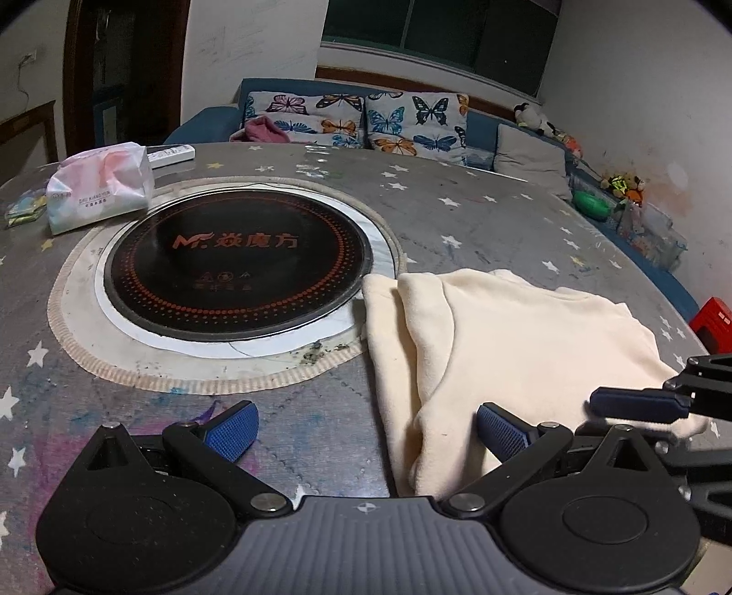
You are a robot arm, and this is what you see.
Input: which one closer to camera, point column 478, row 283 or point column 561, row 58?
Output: Point column 478, row 283.
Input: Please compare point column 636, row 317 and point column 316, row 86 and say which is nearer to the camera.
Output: Point column 636, row 317.
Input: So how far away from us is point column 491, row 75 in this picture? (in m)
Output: 2.22m.
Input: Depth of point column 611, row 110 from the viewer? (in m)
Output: 1.65m.
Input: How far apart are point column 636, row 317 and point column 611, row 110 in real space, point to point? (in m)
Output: 2.54m.
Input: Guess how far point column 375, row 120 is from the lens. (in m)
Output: 1.57m.
